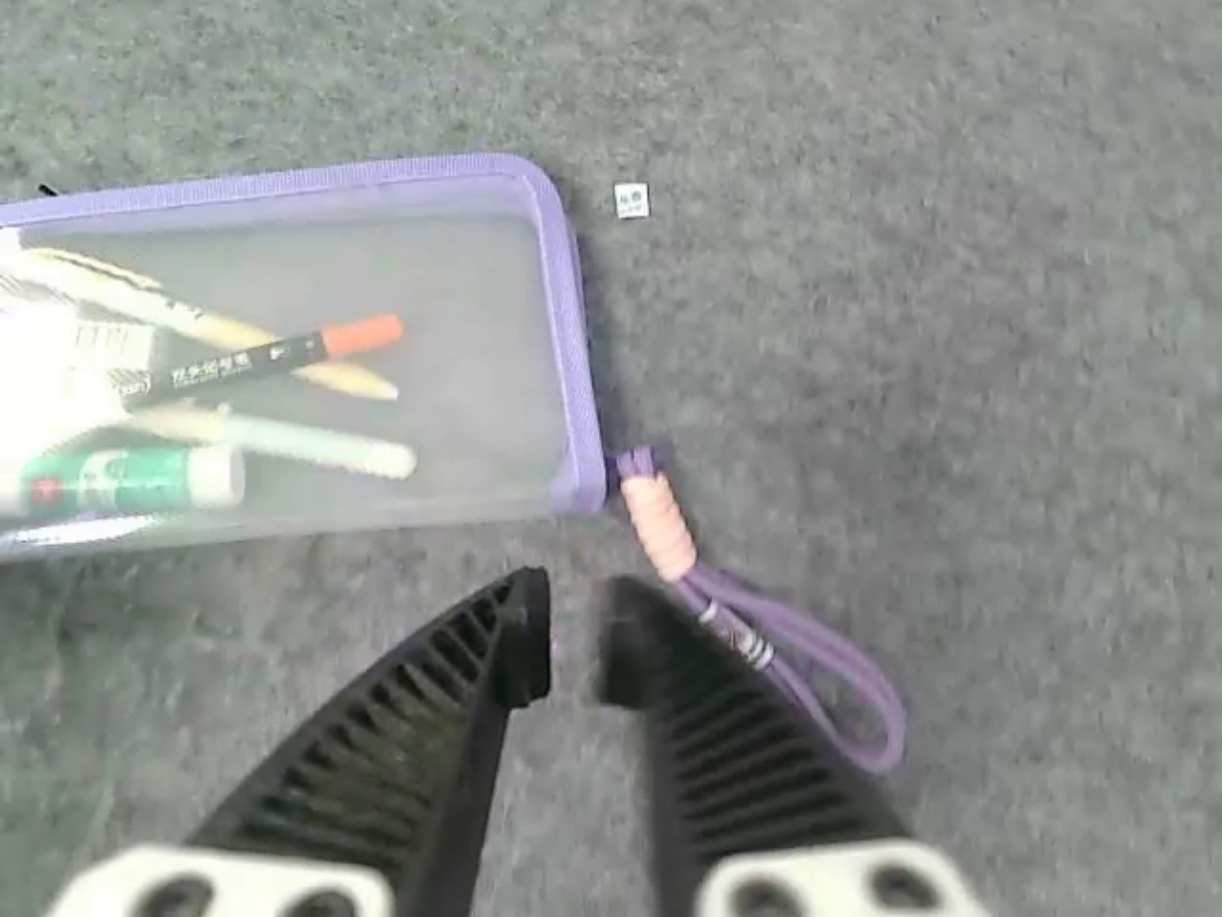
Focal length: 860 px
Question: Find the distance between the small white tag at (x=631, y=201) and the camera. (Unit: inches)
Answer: Estimated at 13.0 inches.

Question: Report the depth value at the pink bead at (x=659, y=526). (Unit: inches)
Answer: Roughly 11.6 inches.

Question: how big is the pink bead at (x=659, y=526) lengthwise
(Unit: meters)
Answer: I make the pink bead at (x=659, y=526) about 0.038 meters.

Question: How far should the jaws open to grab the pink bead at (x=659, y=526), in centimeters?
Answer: Best guess: 1.6 centimeters.

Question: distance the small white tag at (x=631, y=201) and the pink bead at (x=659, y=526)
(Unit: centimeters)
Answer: Around 12.7 centimeters.

